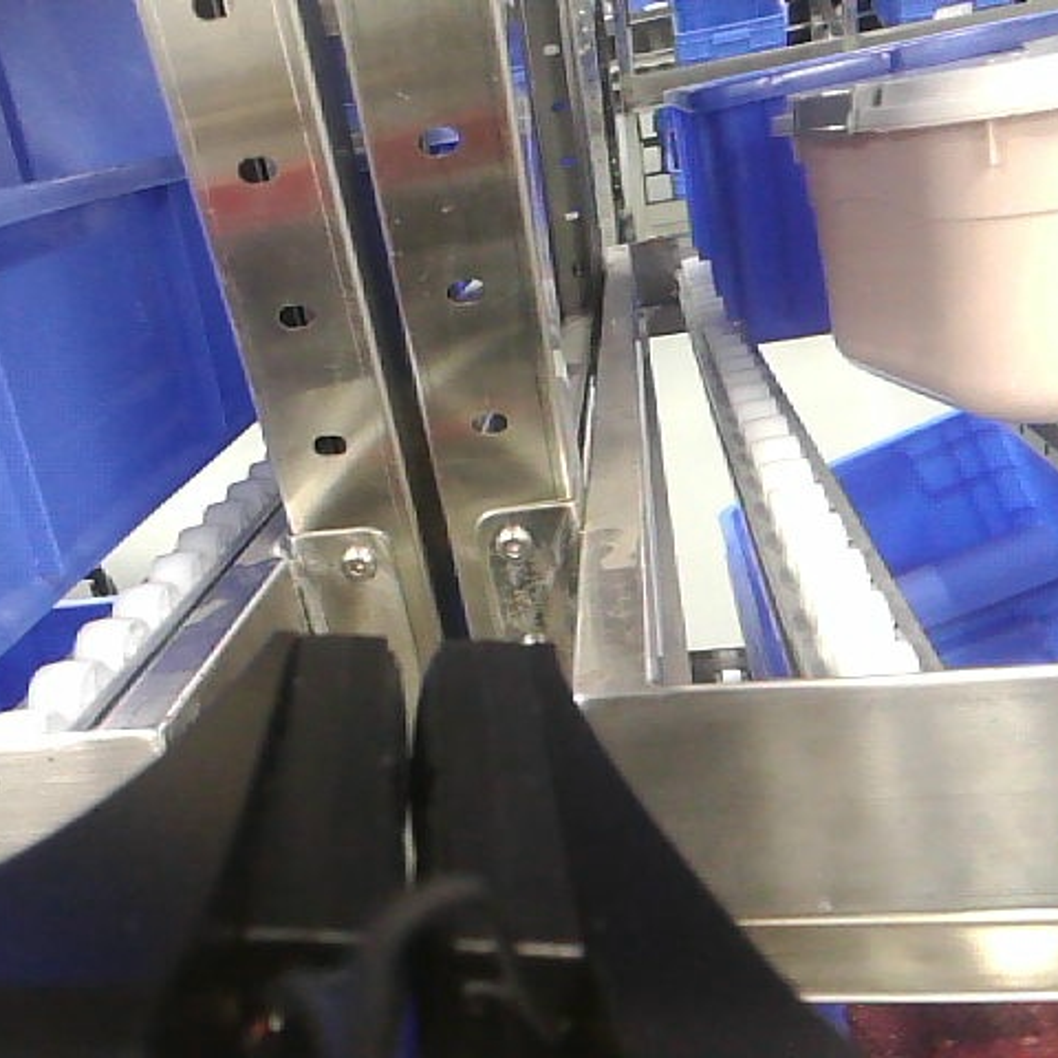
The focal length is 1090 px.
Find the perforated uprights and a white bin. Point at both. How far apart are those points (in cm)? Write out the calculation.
Perforated uprights: pixel (419, 278), depth ≈ 36.0 cm
White bin: pixel (975, 245), depth ≈ 44.3 cm
Difference across the image ≈ 22.9 cm
Depth difference = 44.3 - 36.0 = 8.3 cm
Straight-line distance = √(difference across the image² + depth difference²) = √(22.9² + 8.3²) = 24.4 cm
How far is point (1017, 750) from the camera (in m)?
0.255
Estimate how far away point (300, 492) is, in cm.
40.2
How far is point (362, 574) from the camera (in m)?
0.418
